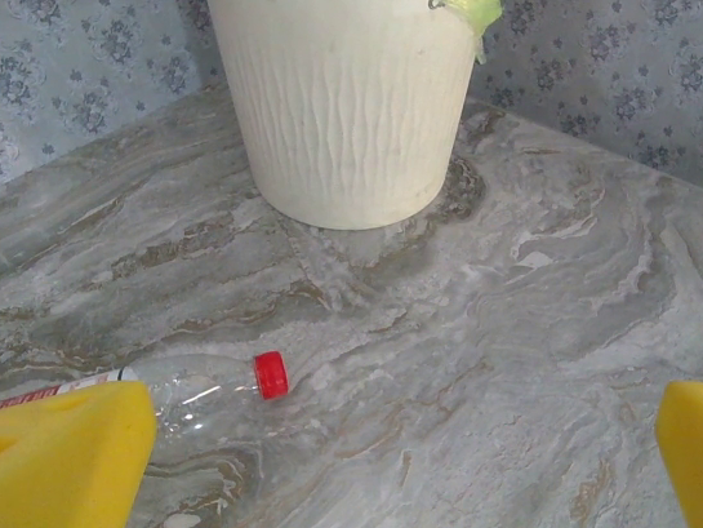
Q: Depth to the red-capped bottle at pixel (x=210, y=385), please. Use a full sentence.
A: In this image, the depth of the red-capped bottle at pixel (x=210, y=385) is roughly 38.5 cm.
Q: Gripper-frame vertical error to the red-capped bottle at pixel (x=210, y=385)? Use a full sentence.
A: The TCP, moving up or down in gripper coordinates to center on the red-capped bottle at pixel (x=210, y=385), needs to go 20.8 cm down.
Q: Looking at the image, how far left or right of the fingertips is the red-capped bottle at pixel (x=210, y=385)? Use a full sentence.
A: The lateral shift required before the jaws line up with the red-capped bottle at pixel (x=210, y=385) is 14.6 cm left.
